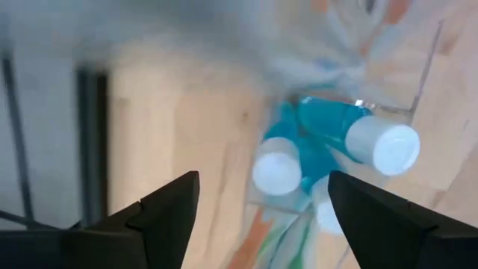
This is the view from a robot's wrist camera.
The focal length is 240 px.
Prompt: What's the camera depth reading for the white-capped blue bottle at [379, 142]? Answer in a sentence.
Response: It's about 0.094 m away.

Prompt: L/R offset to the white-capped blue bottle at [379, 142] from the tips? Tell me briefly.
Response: Just about 0.044 m to the right.

